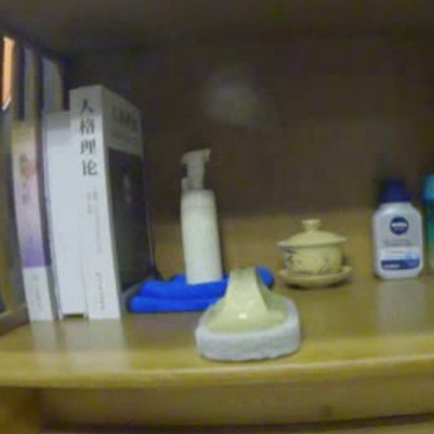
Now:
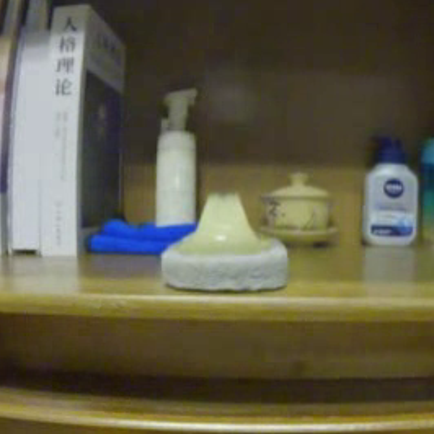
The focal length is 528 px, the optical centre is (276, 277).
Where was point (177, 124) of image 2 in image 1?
[195, 184]
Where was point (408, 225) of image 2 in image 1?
[415, 258]
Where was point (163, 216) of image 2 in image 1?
[193, 272]
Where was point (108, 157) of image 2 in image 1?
[137, 221]
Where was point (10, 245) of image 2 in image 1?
[60, 312]
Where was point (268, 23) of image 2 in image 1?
[269, 75]
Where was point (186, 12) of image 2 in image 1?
[192, 70]
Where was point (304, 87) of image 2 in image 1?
[309, 134]
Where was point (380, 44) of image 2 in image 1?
[377, 86]
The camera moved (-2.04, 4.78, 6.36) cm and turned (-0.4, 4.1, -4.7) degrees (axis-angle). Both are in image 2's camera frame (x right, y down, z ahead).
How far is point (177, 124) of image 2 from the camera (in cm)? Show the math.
Same point in image 1: (195, 184)
Lens distortion: too large to triangulate
Depth ~ 56.6 cm
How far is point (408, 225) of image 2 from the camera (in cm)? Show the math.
Same point in image 1: (415, 258)
Lens distortion: too large to triangulate
Depth ~ 58.4 cm
